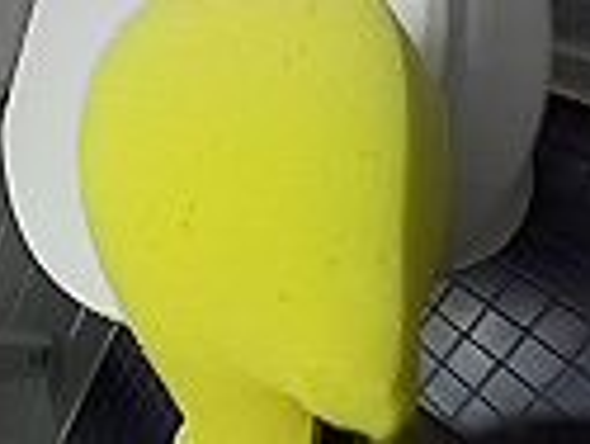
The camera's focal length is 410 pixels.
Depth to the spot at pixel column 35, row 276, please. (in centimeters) Looking through the camera, the spot at pixel column 35, row 276 is about 87.2 cm away.
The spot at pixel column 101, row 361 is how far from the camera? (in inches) Looking through the camera, the spot at pixel column 101, row 361 is about 41.5 in away.
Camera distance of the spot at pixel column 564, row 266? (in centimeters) The distance between the lens and the spot at pixel column 564, row 266 is 46.0 cm.
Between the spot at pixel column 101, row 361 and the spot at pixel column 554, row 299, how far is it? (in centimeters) The segment joining the spot at pixel column 554, row 299 and the spot at pixel column 101, row 361 has a length of 102.6 cm.
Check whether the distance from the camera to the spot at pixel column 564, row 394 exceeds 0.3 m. yep
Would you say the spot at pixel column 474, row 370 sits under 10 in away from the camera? nope
